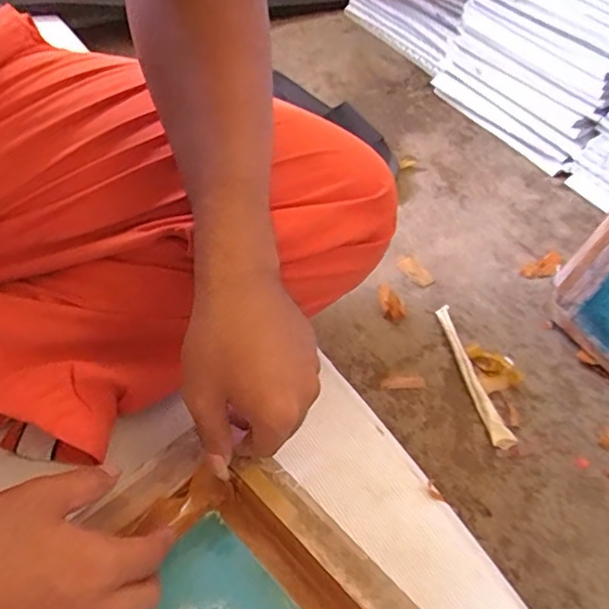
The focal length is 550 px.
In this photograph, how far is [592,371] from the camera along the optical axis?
604 mm

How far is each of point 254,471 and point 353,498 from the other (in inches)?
3.48

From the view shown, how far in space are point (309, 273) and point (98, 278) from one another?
16.3 cm

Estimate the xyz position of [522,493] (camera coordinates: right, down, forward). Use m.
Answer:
(0.202, 0.176, 0.515)

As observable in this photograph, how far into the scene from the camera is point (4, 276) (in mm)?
421

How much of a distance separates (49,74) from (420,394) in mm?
443

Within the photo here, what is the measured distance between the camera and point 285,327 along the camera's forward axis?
34.8 cm

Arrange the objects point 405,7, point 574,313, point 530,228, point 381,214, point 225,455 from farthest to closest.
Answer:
point 405,7
point 530,228
point 574,313
point 381,214
point 225,455

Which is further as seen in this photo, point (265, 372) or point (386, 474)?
point (386, 474)

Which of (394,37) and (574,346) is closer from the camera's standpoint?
(574,346)

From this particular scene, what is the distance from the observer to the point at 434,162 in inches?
32.36

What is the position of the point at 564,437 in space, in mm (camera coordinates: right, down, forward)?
(261, 133, 556)

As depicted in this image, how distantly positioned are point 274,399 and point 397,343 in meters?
0.300

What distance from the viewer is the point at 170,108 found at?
0.358 meters

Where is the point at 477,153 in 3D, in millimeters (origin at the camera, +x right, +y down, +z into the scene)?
(262, -228, 839)

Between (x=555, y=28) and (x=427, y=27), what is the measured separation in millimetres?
242

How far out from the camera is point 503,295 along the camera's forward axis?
0.669 metres

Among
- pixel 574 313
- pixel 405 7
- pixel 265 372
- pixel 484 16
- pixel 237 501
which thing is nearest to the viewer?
pixel 265 372

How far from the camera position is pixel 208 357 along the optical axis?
0.339 m

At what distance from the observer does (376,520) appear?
424 mm

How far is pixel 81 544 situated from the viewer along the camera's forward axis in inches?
11.70

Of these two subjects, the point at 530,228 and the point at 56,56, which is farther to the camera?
the point at 530,228

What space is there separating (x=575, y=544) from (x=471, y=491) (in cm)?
9.6
